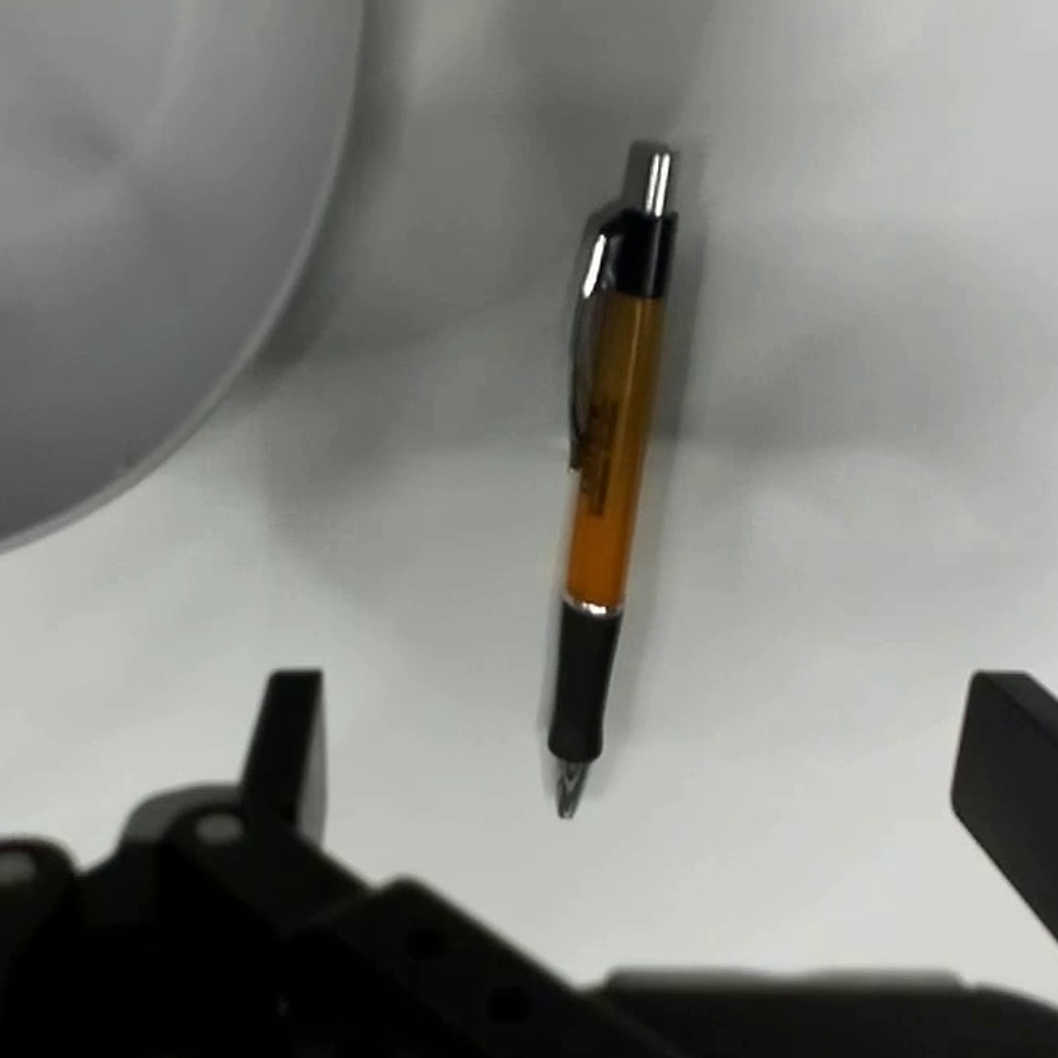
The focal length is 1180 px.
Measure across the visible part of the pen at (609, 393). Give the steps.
True span ~ 14.0 cm
Edge pixels: (557, 806), (641, 142)
Apparent span = sqrt((641 - 557)**2 + (806 - 142)**2) = 669 px
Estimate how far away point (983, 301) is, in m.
0.22
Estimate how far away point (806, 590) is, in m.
0.24
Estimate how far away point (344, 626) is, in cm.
25.4
